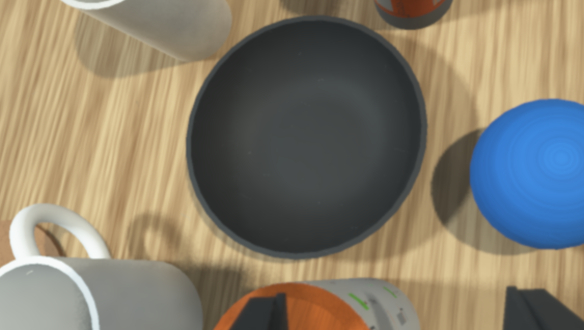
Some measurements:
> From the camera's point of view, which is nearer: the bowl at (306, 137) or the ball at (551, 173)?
ball
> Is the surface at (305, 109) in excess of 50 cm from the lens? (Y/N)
N.
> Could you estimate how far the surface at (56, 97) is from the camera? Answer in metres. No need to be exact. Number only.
0.35
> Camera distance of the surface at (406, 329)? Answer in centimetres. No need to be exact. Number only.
19
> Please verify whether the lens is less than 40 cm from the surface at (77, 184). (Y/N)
Y.
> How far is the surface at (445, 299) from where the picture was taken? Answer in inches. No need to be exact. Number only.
10
